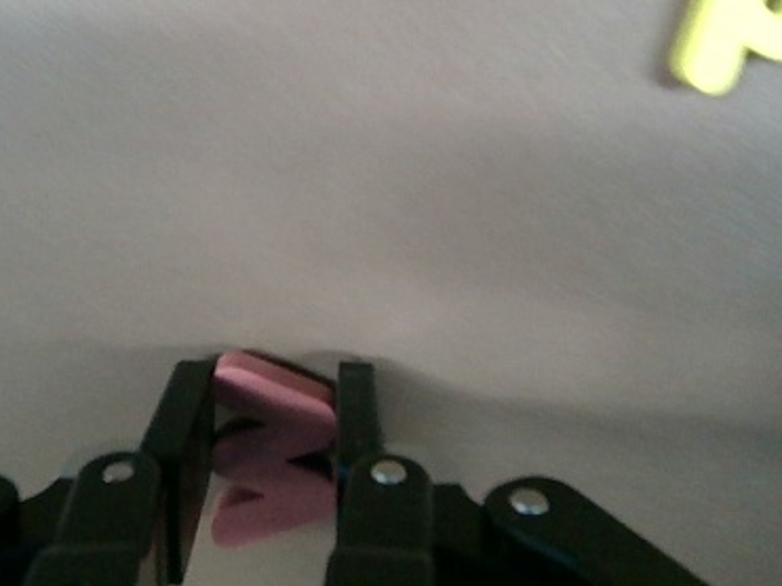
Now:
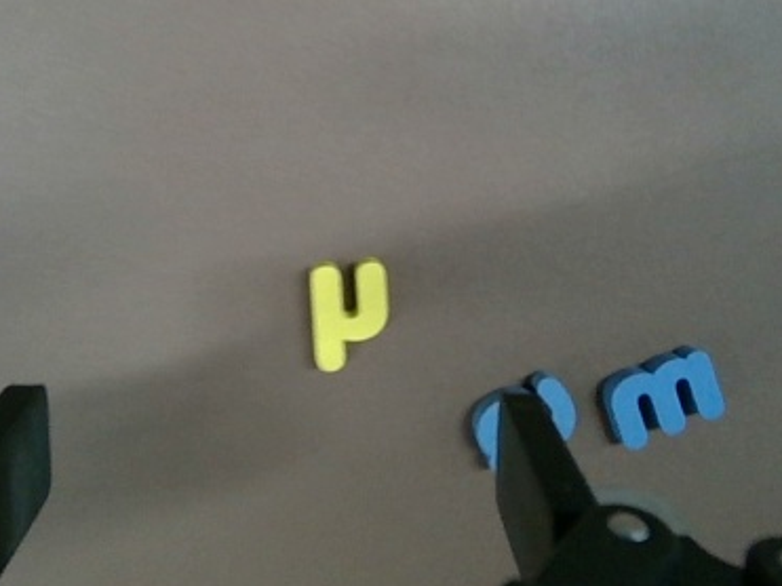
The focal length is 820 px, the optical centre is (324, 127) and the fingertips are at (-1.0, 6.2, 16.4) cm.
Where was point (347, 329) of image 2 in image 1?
[759, 32]
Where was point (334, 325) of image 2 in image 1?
[740, 15]
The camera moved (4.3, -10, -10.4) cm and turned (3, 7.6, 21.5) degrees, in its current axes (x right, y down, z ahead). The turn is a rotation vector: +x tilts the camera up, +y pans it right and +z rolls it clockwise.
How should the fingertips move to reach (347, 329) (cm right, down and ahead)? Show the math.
In image 1: (759, 32)
Lens distortion: small
With the camera's turn undone = (759, 32) rotated by (-3, -7.6, -21.5) degrees = (575, -45)
Parallax in y = -45 − 329 = -374 px
Pixels from centre = -45 − 127 = -172 px
Depth = (focal length × move down − pixels from centre × move ahead) / parallax = (820 × (-10) − (-172) × (-10.4)) / (-374) = (-8200 − 1788.8) / (-374) = -9988.8 / (-374) = 26.7 cm
Right of the camera = (x − centre x) × depth / focal length = (347 − 324) × 26.7 / 820 = 0.7 cm
Down from the camera = (y − centre y) × depth / focal length = (329 − 127) × 26.7 / 820 = 6.6 cm
Offset = (right, down, depth) − fingertips = (0.7, 6.6, 26.7) − (-1.0, 6.2, 16.4) = (1.7, 0.4, 10.3) cm
Between the fingers? no
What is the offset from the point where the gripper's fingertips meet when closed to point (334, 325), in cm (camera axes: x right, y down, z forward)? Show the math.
In image 1: (740, 15)
Lens distortion: small
With the camera's turn undone = (740, 15) rotated by (-3, -7.6, -21.5) degrees = (554, -54)
Parallax in y = -54 − 325 = -379 px
Pixels from centre = -54 − 127 = -181 px
Depth = (focal length × move down − pixels from centre × move ahead) / parallax = (820 × (-10) − (-181) × (-10.4)) / (-379) = (-8200 − 1882.4) / (-379) = -10082.4 / (-379) = 26.6 cm
Right of the camera = (x − centre x) × depth / focal length = (334 − 324) × 26.6 / 820 = 0.3 cm
Down from the camera = (y − centre y) × depth / focal length = (325 − 127) × 26.6 / 820 = 6.4 cm
Offset = (right, down, depth) − fingertips = (0.3, 6.4, 26.6) − (-1.0, 6.2, 16.4) = (1.3, 0.2, 10.2) cm
Between the fingers? no
